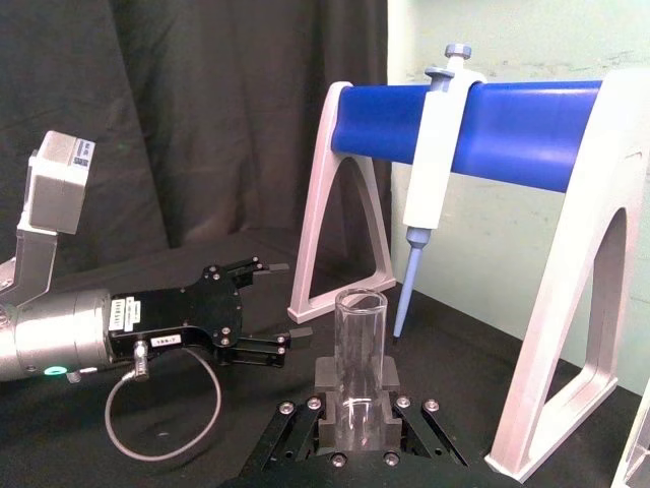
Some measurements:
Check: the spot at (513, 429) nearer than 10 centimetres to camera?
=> no
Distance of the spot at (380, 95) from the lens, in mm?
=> 386 millimetres
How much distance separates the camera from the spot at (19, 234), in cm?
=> 21.7 centimetres
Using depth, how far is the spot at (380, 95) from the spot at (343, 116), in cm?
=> 5.7 centimetres
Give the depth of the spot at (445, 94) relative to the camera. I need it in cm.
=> 29.0 centimetres
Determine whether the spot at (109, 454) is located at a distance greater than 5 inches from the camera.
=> yes
